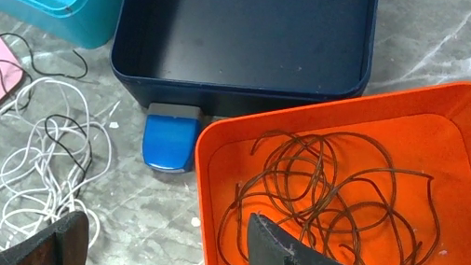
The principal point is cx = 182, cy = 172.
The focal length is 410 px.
Give the vector from the gripper fingertips to the blue eraser in inches, in the camera frame with x right, y forward, z up.
(0.0, 6.6, 2.2)

